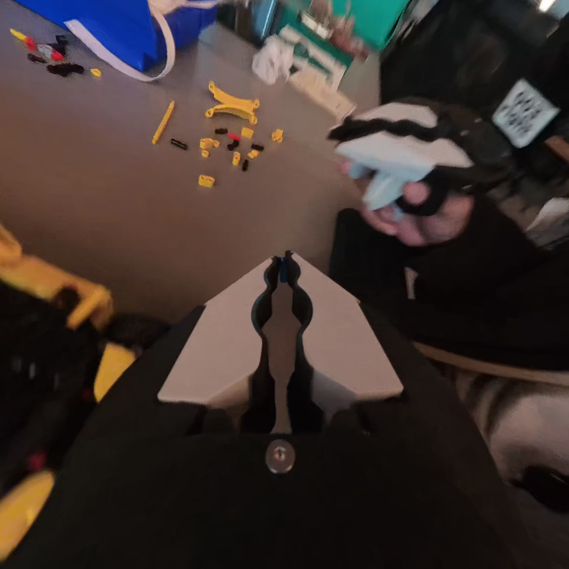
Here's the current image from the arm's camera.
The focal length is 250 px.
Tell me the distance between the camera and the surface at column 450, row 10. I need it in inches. 33.4in
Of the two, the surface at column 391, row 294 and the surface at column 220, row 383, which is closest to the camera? the surface at column 220, row 383
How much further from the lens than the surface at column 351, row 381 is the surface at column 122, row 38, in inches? 8.6in
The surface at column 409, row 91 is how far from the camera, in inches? 36.5in
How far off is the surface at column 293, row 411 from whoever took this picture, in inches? 7.7in
